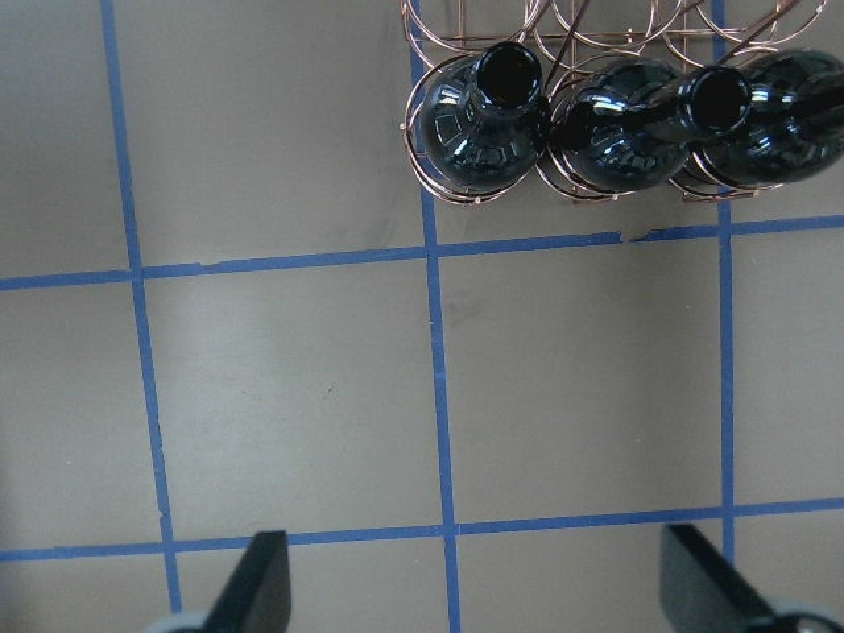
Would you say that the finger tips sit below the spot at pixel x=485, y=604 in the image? no
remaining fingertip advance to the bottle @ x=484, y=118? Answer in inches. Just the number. 6.7
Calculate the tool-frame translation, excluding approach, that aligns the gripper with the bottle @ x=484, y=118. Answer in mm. right: 18 and up: 141
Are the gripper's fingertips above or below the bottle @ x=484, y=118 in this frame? below
